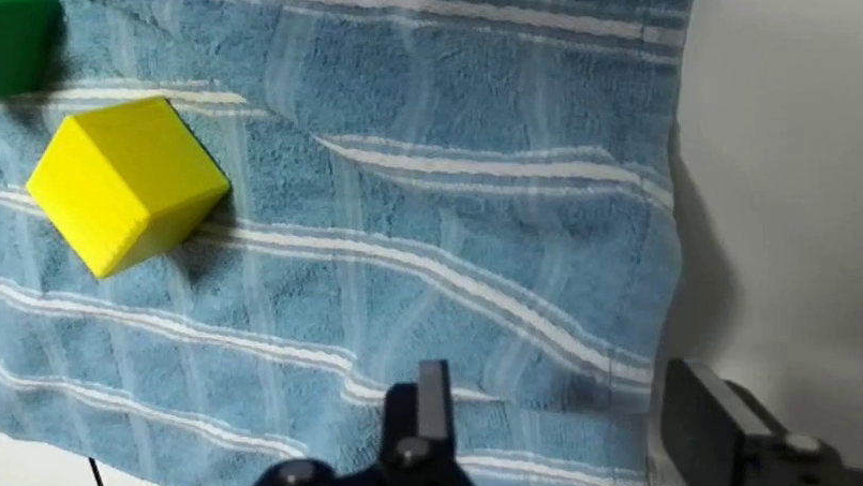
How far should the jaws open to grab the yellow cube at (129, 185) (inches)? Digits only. 2.6
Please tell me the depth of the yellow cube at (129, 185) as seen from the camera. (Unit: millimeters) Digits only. 275
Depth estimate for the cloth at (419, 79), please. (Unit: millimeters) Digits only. 241
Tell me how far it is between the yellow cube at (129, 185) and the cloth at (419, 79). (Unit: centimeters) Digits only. 11.8
